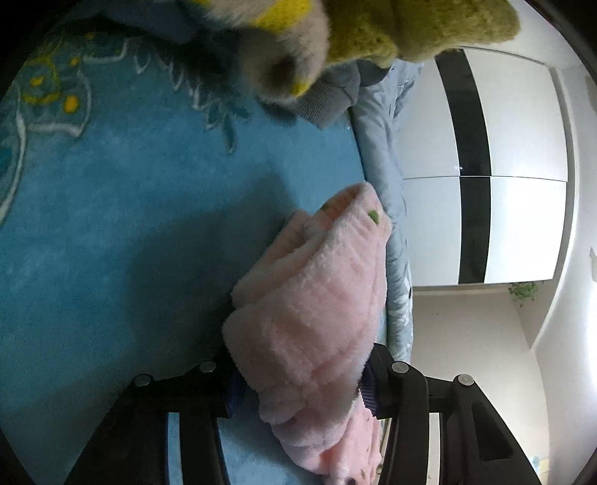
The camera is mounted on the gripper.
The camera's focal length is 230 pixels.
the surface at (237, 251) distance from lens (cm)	12.4
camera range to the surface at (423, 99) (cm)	117.2
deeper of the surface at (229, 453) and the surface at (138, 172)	surface at (229, 453)
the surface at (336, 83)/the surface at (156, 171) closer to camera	surface at (156, 171)
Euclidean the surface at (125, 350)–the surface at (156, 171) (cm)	7.2
